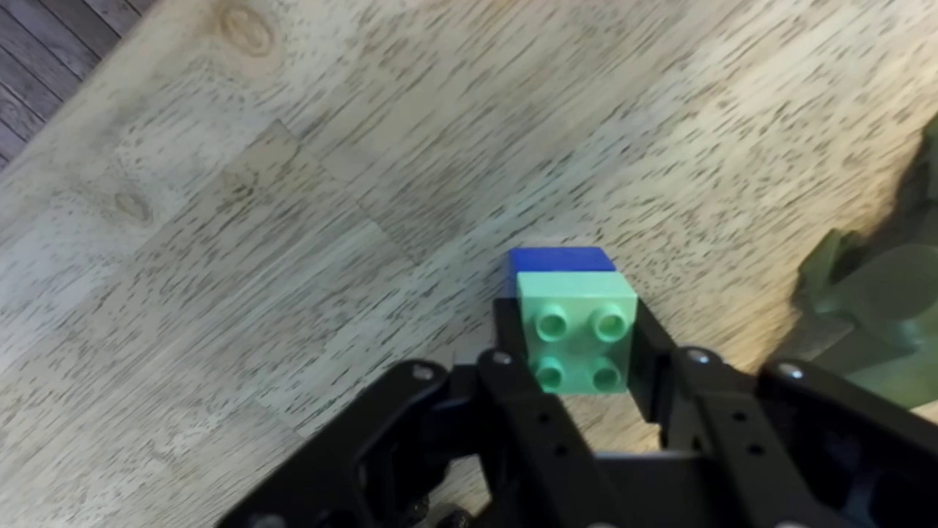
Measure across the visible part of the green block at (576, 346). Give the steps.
Actual size ≈ 3.5 cm
Endpoints: (576, 272), (577, 393)
Apparent size = √((577 - 576)² + (393 - 272)²) = 121 px
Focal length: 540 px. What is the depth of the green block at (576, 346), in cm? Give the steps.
Depth = focal length · actual size / apparent size = 540 · 3.5 / 121 = 15.6 cm
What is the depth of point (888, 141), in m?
0.170
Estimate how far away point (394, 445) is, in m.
0.100
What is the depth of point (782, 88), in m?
0.162
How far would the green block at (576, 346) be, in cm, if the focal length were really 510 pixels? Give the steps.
Depth = focal length · actual size / apparent size = 510 · 3.5 / 121 = 14.8 cm
